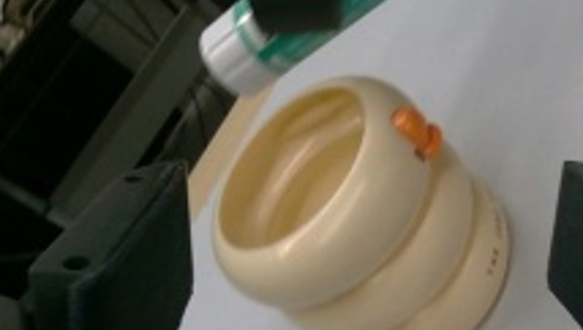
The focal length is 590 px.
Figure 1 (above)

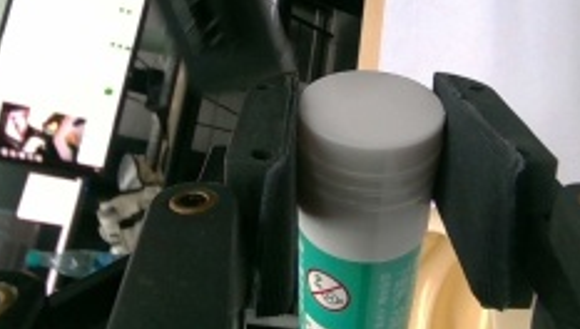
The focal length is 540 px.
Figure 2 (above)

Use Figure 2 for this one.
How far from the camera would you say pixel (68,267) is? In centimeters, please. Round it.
120 cm

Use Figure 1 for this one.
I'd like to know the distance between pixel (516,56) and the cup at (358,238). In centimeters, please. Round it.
19 cm

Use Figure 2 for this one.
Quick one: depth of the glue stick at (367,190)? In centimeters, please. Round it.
10 cm

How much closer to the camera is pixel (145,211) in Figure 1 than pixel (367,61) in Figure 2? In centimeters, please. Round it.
49 cm

